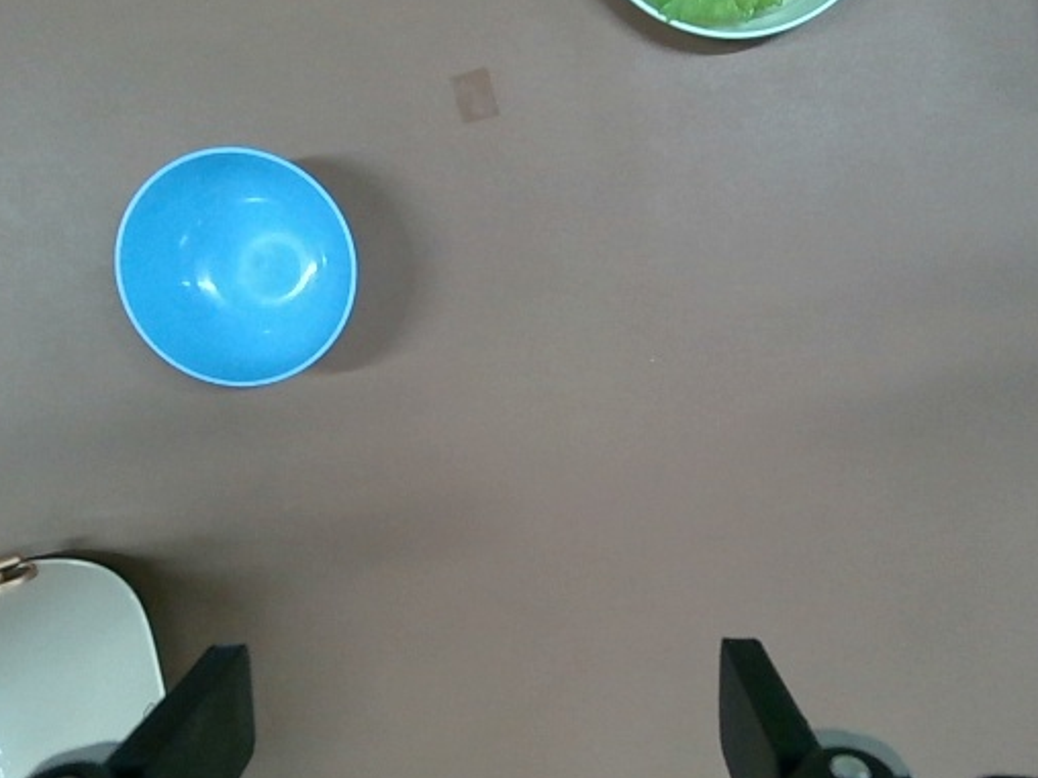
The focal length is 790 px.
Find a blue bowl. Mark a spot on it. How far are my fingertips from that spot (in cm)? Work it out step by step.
Where the fingertips would meet: pixel (490, 657), depth ~ 16.4 cm
Blue bowl: pixel (236, 252), depth ~ 48.6 cm
Ahead = object depth - fingertip depth = 48.6 - 16.4 = 32.2 cm
Right of the fingertips ~ -17.6 cm
Down from the fingertips ~ -12.7 cm
Straight-line distance = sqrt(ahead**2 + right**2 + down**2) = sqrt(32.2**2 + (-17.6)**2 + (-12.7)**2) = 38.8 cm
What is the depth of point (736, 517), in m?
0.541
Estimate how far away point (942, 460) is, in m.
0.541
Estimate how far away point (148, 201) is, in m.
0.444
